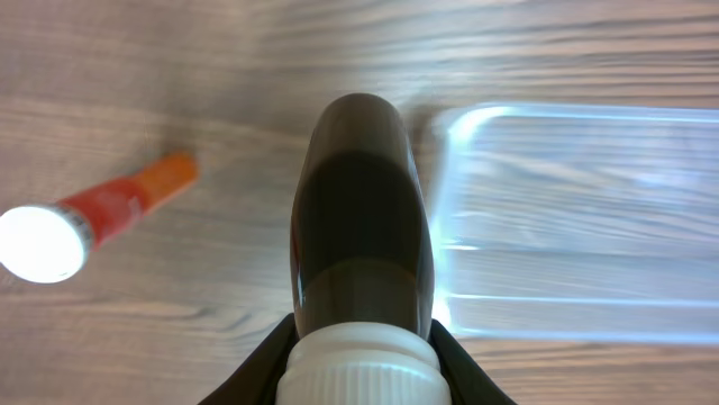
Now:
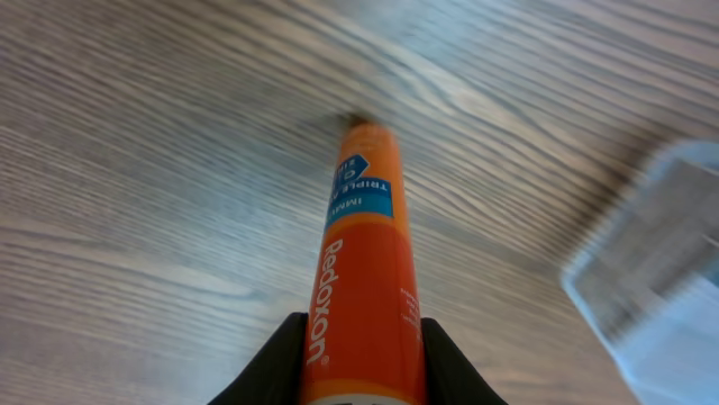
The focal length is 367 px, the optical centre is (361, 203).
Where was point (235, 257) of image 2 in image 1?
[178, 285]
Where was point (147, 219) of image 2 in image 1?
[117, 274]
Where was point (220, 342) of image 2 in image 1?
[194, 356]
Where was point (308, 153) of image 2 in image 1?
[193, 202]
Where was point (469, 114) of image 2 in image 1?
[278, 145]
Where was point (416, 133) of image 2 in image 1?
[251, 168]
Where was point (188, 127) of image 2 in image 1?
hidden
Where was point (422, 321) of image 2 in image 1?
on the gripper
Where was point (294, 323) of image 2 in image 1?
on the gripper
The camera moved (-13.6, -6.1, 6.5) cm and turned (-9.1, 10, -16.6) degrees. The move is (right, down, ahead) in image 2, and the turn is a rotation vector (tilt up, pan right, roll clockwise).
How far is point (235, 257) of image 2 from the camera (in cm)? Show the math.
Match in image 1: (178, 285)
Lens distortion: small
With the camera's turn undone = (178, 285) rotated by (9.1, -10, 16.6) degrees = (83, 161)
Shift in x = 83 − 235 = -152 px
Pixels from centre = 83 − 361 = -278 px
Depth = (focal length × move right − pixels from centre × move ahead) / shift = (367 × (-13.6) − (-278) × 6.5) / (-152) = (-4991.2 − (-1807)) / (-152) = -3184.2 / (-152) = 20.9 cm
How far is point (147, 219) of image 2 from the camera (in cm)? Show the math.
Match in image 1: (117, 274)
Lens distortion: small
With the camera's turn undone = (117, 274) rotated by (9.1, -10, 16.6) degrees = (10, 129)
Shift in x = 10 − 147 = -137 px
Pixels from centre = 10 − 361 = -351 px
Depth = (focal length × move right − pixels from centre × move ahead) / shift = (367 × (-13.6) − (-351) × 6.5) / (-137) = (-4991.2 − (-2281.5)) / (-137) = -2709.7 / (-137) = 19.8 cm
